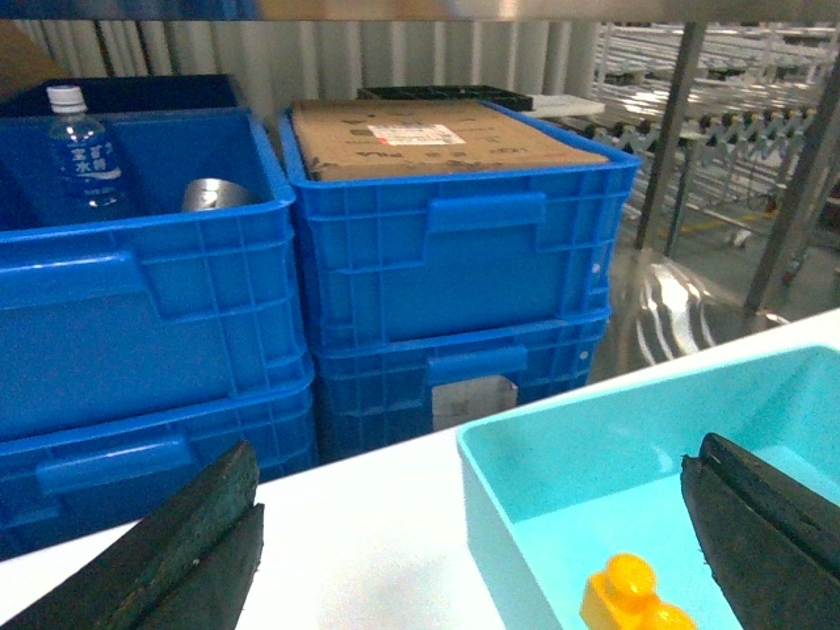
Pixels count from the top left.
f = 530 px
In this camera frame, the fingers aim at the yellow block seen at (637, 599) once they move down.
